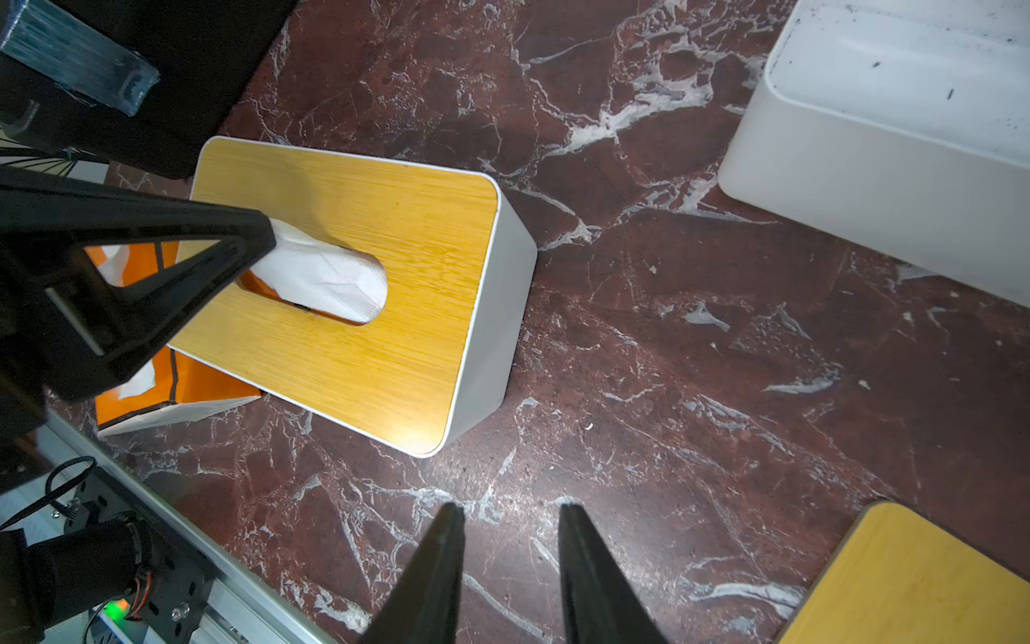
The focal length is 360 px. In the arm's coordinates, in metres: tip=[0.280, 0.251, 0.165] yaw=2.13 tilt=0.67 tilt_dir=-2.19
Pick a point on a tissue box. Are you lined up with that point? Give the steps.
Tissue box: pixel (405, 377)
Spot straight below the gripper: (573, 434)
Gap right in the image ≈ -0.070 m
Gap up in the image ≈ 0.034 m
Image right, in the arm's axes = (cos(yaw), sin(yaw)) = (cos(2.13), sin(2.13)) = (-0.531, 0.848)
Image up, in the arm's axes = (-sin(yaw), cos(yaw)) = (-0.848, -0.531)
Move = gap right · image right + gap up · image up = -0.070 · (-0.531, 0.848) + 0.034 · (-0.848, -0.531) = (0.008, -0.077) m
New position = tip + move = (0.280, 0.251) + (0.008, -0.077) = (0.288, 0.174) m
Distance to move = √(0.008² + (-0.077)²) = 0.077 m
Lined up (within 0.02 m)? 0.077 ≥ 0.02, so no
